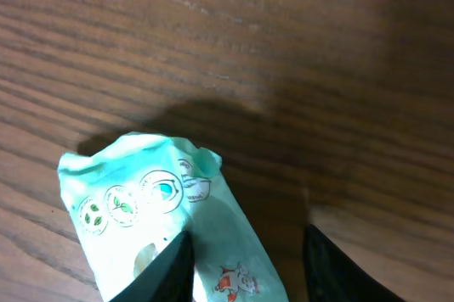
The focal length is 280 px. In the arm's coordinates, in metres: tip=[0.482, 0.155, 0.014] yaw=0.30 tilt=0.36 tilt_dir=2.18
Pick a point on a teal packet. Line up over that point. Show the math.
Teal packet: at (166, 221)
Spot straight below the gripper: (239, 251)
Gap right in the image ≈ -0.026 m
Gap up in the image ≈ 0.010 m
Image right, in the arm's axes = (cos(yaw), sin(yaw)) = (cos(0.30), sin(0.30)) = (0.955, 0.296)
Image up, in the arm's axes = (-sin(yaw), cos(yaw)) = (-0.296, 0.955)
Move = gap right × image right + gap up × image up = -0.026 × (0.955, 0.296) + 0.010 × (-0.296, 0.955) = (-0.028, 0.002) m
Target = tip + move = (0.482, 0.155) + (-0.028, 0.002) = (0.454, 0.157) m
Distance to move = √((-0.028)² + 0.002²) = 0.028 m
Lined up before the move (within 0.02 m)? 0.028 ≥ 0.02, so no
